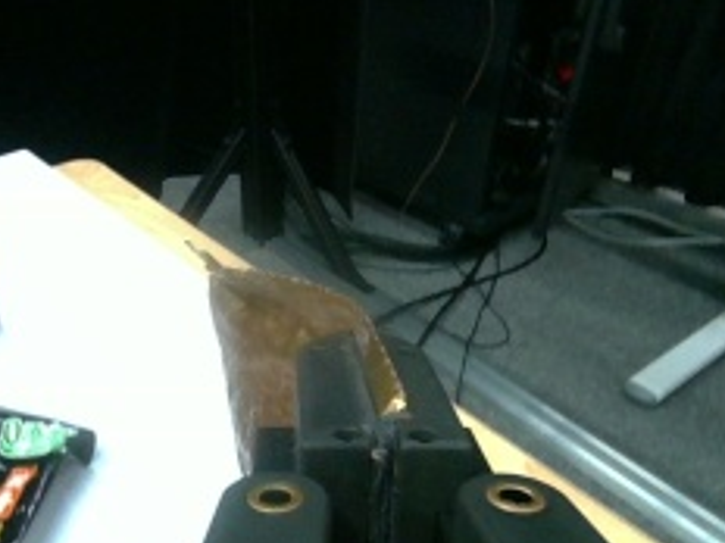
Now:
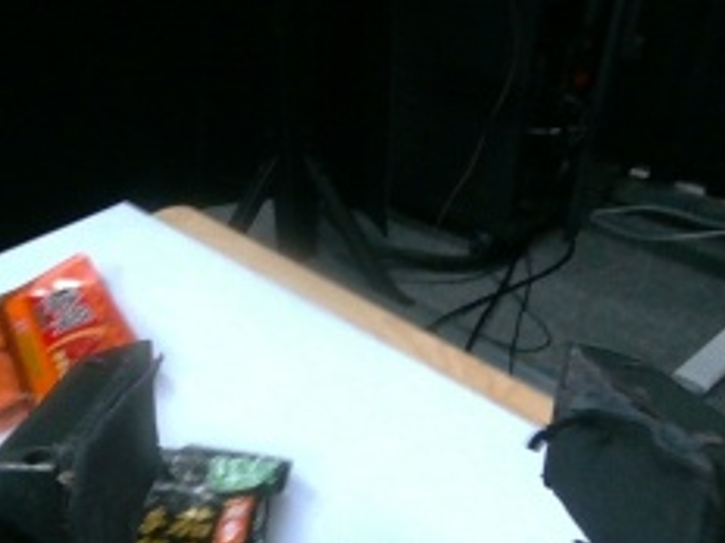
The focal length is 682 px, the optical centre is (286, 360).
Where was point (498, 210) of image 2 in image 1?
[468, 201]
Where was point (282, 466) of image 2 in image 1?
[83, 435]
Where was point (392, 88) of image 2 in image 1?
[362, 64]
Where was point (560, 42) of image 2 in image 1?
[547, 32]
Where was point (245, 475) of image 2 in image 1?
[37, 442]
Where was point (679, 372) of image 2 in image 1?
[635, 379]
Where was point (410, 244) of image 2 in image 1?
[378, 230]
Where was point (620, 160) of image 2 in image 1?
[600, 160]
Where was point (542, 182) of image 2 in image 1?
[516, 175]
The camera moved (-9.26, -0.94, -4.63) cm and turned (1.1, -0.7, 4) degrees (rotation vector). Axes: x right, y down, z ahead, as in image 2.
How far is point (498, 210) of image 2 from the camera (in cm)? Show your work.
Match in image 1: (468, 201)
Lens distortion: small
With the camera's turn undone = (468, 201) rotated by (-1.1, 0.7, -4) degrees = (465, 202)
Shift in x = 465 - 498 = -33 px
Pixels from centre = 465 - 286 = 179 px
Depth = (focal length · move right - pixels from centre · move ahead) / shift = (682 · (-9.26) - 179 · (-4.63)) / (-33) = (-6315.32 - (-828.77)) / (-33) = -5486.55 / (-33) = 166.3 cm
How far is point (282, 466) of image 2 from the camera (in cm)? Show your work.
Match in image 1: (83, 435)
Lens distortion: small
With the camera's turn undone = (83, 435) rotated by (-1.1, 0.7, -4) degrees = (98, 462)
Shift in x = 98 - 282 = -184 px
Pixels from centre = 98 - 286 = -188 px
Depth = (focal length · move right - pixels from centre · move ahead) / shift = (682 · (-9.26) - (-188) · (-4.63)) / (-184) = (-6315.32 - 870.44) / (-184) = -7185.76 / (-184) = 39.1 cm
